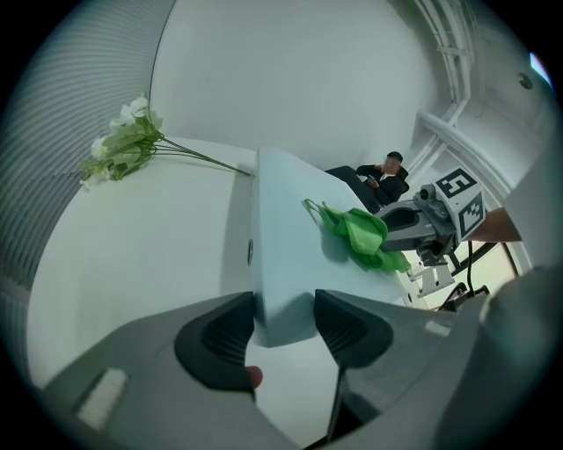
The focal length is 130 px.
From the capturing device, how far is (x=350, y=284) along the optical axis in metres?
0.118

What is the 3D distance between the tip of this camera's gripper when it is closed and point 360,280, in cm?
7.6

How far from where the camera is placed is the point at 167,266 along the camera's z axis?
0.369 feet

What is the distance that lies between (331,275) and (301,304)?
0.040 metres

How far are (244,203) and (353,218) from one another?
16.9 cm

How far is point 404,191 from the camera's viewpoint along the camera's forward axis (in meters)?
1.125

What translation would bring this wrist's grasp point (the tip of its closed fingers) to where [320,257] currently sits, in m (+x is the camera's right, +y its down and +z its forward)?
(0.028, -0.023, 0.013)

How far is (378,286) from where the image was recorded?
0.129 m

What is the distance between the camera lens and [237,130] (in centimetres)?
95.1

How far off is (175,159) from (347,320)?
356 mm

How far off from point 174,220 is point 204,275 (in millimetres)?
87

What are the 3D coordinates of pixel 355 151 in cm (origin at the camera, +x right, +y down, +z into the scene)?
(83.2, -85.0, 129.3)

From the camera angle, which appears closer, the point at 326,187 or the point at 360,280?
the point at 360,280

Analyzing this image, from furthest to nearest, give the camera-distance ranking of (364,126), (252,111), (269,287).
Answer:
(364,126)
(252,111)
(269,287)

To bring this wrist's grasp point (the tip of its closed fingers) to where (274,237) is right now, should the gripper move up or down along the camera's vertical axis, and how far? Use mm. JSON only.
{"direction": "up", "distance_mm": 43}

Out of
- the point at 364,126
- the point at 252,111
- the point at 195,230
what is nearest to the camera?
the point at 195,230

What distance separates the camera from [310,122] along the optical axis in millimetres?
1008

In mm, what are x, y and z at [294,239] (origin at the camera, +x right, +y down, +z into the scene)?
(10, 13, 123)

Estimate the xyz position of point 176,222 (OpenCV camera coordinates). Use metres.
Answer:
(-0.139, -0.004, 0.146)

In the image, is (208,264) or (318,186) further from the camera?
(318,186)

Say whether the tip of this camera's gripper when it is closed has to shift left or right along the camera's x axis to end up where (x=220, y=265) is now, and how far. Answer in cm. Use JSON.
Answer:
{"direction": "left", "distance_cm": 8.0}

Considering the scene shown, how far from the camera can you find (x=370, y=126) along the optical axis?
107.7cm

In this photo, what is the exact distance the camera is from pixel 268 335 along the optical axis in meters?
0.087

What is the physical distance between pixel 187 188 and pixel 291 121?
1181mm

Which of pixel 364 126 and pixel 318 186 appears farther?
pixel 364 126

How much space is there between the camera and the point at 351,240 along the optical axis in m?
0.146
